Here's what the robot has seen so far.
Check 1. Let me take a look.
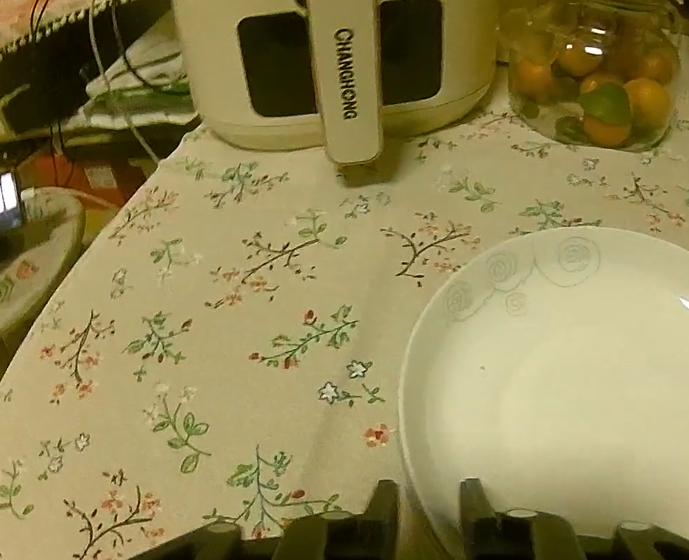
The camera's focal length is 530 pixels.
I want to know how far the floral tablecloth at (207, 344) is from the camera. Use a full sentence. From the look of it, the floral tablecloth at (207, 344) is 10.4 inches from the camera.
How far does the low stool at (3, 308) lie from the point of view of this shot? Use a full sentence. From where the picture was taken, the low stool at (3, 308) is about 21.3 inches away.
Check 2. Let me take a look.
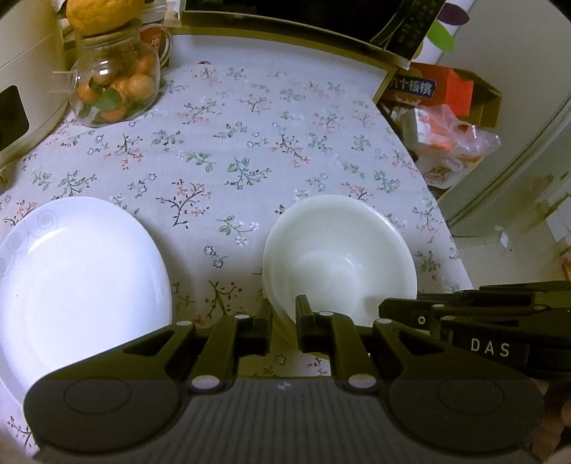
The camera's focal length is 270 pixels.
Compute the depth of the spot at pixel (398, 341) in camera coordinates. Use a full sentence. The estimated depth of the spot at pixel (398, 341) from the camera is 3.0 inches.
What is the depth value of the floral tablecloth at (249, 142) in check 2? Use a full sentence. Along the camera's viewing axis, the floral tablecloth at (249, 142) in check 2 is 12.5 inches out.
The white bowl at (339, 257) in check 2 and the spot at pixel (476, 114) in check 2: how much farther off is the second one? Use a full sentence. From the camera, the spot at pixel (476, 114) in check 2 is more distant than the white bowl at (339, 257) in check 2 by 14.4 inches.
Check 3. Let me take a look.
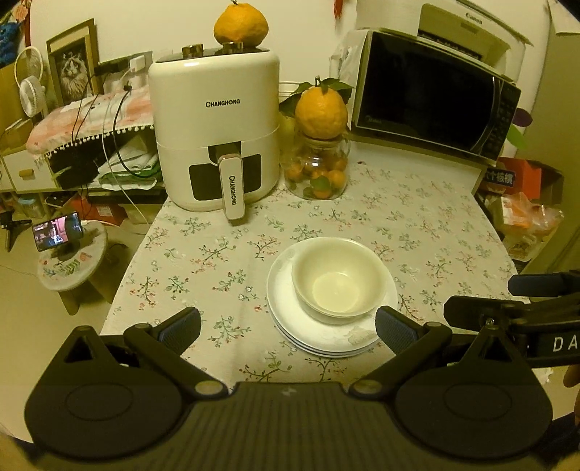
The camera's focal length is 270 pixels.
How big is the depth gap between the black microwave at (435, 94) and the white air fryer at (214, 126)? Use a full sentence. Seen from the camera, the black microwave at (435, 94) lies further off than the white air fryer at (214, 126) by about 3.9 inches.
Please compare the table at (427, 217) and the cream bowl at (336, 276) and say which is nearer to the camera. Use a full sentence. Between the table at (427, 217) and the cream bowl at (336, 276), the lens is nearest to the cream bowl.
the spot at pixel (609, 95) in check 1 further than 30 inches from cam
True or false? false
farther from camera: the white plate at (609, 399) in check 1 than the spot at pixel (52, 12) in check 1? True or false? false
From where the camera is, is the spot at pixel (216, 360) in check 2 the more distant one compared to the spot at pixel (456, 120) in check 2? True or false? false
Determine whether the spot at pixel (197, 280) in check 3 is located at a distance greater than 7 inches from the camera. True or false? true
